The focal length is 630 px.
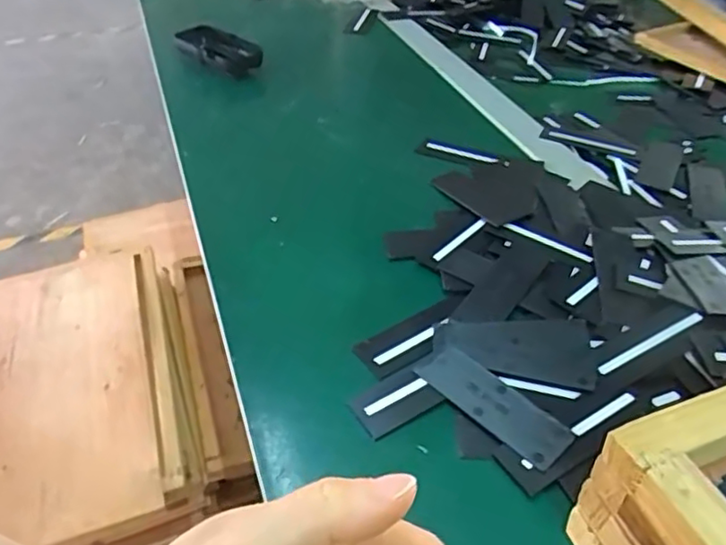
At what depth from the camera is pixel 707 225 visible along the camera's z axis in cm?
48.7

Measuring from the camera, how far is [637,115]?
2.181 ft

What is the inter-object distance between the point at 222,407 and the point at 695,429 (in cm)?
71.7

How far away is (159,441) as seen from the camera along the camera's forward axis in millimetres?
786

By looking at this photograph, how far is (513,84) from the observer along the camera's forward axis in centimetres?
73.3

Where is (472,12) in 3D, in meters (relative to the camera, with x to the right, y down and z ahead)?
(0.160, -0.379, 0.920)

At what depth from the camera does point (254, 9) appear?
0.965 meters

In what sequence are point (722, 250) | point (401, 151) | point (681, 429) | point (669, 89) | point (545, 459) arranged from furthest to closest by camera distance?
point (669, 89) > point (401, 151) > point (722, 250) > point (545, 459) > point (681, 429)

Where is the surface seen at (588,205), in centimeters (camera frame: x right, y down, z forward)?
(18.4, -5.5, 51.7)

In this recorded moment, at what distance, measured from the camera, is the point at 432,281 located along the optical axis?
444 millimetres

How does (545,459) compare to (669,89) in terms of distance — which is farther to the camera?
(669,89)

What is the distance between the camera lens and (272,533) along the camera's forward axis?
17.1 cm

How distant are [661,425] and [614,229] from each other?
0.264m

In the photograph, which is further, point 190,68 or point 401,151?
point 190,68

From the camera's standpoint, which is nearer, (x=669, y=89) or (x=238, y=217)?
(x=238, y=217)

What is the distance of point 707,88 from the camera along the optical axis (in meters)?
0.708

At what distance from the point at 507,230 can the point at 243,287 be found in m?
0.201

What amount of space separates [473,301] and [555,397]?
0.087 metres

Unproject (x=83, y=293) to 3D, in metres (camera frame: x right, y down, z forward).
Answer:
(-0.449, 0.034, 1.015)

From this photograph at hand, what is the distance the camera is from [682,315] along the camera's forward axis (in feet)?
1.284

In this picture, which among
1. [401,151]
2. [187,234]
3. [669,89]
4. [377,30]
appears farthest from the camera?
[187,234]

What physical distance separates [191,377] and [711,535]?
2.610 ft

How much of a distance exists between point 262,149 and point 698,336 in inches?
15.90
